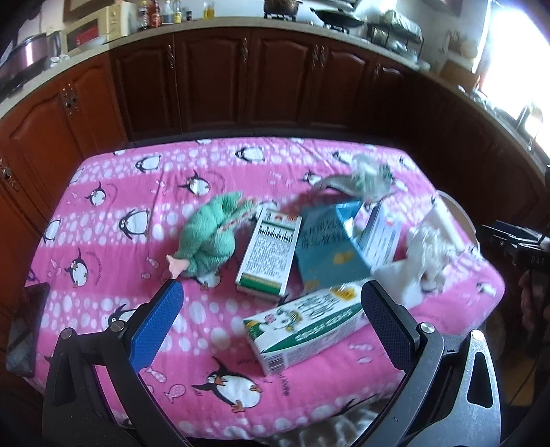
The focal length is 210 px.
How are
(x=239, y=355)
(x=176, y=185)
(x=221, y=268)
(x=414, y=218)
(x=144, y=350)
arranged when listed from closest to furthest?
(x=144, y=350) < (x=239, y=355) < (x=221, y=268) < (x=176, y=185) < (x=414, y=218)

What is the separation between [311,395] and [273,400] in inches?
1.57

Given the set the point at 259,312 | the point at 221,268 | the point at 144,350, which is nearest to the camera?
the point at 144,350

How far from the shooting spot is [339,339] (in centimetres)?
19.8

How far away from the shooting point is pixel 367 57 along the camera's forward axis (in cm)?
93.0

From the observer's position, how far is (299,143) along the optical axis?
428 millimetres

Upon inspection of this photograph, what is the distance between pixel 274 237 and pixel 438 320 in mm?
268

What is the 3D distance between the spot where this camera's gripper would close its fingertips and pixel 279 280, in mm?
98

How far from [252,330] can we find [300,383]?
0.272 feet

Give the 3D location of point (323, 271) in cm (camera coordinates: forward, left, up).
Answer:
(22.5, -5.6, -5.1)

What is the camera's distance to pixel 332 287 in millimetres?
220

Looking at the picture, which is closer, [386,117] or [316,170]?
[316,170]

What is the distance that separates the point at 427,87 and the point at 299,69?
926 millimetres

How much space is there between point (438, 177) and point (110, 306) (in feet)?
5.396

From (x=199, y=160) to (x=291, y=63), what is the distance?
1036 millimetres

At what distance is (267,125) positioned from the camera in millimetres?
1315

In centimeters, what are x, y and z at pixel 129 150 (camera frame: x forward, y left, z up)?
(34.6, 29.6, 15.4)

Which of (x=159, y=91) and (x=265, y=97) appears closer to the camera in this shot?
(x=159, y=91)

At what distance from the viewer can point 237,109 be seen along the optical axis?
1.167 m

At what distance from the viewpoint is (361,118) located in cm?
135.9

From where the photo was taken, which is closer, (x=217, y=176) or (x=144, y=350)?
(x=144, y=350)

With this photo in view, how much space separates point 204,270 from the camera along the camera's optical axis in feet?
0.759

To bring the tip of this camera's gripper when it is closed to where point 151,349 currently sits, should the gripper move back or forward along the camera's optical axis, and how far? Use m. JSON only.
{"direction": "back", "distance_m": 0.061}

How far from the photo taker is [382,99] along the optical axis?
1215 mm

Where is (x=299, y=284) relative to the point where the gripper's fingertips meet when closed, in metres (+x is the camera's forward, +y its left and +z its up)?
(0.115, -0.032, -0.036)

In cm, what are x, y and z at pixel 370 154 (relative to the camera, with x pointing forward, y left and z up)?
(45.9, -23.9, 17.3)

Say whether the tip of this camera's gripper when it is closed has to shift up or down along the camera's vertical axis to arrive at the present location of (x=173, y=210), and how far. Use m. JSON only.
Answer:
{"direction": "up", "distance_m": 0.055}
